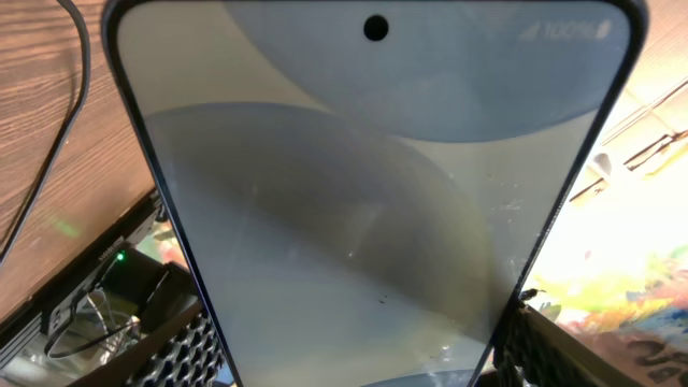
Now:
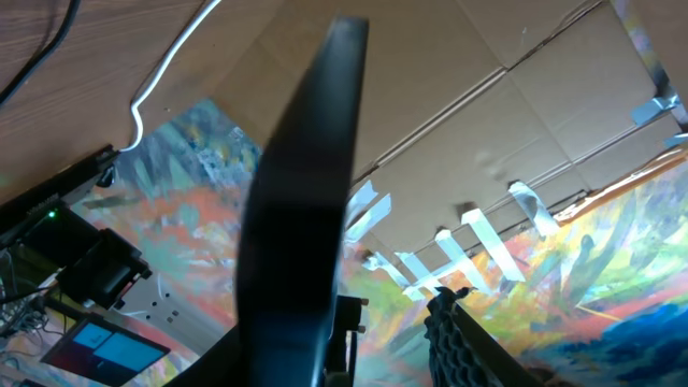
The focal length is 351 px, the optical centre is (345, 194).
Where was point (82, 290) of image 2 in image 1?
[156, 323]
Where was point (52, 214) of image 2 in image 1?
[120, 256]
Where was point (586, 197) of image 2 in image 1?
[671, 142]
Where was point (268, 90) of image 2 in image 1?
hidden
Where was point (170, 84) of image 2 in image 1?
hidden
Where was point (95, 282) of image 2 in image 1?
[166, 314]
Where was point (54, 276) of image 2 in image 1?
[135, 314]
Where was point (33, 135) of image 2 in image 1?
[87, 188]
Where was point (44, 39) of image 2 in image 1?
[71, 98]
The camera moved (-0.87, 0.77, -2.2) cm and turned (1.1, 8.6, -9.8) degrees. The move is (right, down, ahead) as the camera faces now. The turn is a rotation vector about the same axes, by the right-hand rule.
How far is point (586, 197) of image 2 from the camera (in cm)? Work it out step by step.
In image 1: (671, 142)
Lens distortion: small
Without the rotation = (671, 142) rotated by (-1.1, -8.6, 9.8) degrees = (587, 200)
Parallax in y = 200 − 197 = 3 px, too small to triangulate
Depth by eye ≈ 92.4 cm
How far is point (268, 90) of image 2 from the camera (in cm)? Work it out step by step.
In image 1: hidden, so can't triangulate
Depth by eye ≈ 87.9 cm
